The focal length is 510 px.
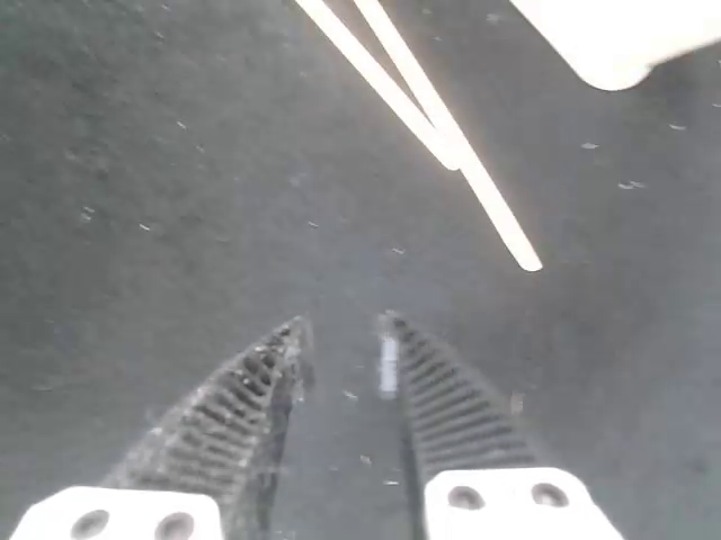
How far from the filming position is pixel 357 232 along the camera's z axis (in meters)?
0.181

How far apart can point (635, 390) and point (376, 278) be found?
0.119 meters

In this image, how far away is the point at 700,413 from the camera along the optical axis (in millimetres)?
216

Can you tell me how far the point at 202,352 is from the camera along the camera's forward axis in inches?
6.80

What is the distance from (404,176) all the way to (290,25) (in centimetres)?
6.4

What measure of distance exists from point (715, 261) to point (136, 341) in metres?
0.229

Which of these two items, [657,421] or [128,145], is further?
[657,421]

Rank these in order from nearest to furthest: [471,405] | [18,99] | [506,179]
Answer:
[471,405] < [18,99] < [506,179]

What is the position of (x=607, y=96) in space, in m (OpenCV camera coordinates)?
(0.099, -0.065, 0.200)

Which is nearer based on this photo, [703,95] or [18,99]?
[18,99]

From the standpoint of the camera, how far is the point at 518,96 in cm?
19.2

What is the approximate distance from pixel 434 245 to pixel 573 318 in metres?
0.065

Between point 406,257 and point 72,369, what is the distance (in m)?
0.117

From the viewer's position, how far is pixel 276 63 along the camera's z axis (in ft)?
0.566

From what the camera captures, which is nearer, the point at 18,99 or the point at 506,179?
the point at 18,99

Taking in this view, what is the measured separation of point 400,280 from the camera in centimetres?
18.5

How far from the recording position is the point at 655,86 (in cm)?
20.4

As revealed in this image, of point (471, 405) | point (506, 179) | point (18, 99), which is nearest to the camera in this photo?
point (471, 405)

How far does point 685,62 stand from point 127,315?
0.234 meters

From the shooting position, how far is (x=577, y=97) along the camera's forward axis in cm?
19.7

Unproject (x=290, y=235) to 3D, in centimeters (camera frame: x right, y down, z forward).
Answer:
(-2.2, -0.9, 17.6)

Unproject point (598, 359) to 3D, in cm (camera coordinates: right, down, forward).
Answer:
(9.7, 3.9, 20.4)

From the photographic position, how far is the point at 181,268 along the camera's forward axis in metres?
0.170
